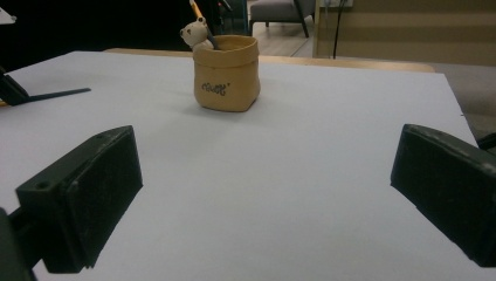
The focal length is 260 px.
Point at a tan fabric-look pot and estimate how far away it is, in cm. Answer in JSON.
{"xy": [226, 66], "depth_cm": 28.2}
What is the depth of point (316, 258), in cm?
15.5
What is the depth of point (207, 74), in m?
0.295
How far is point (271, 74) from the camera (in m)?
0.416
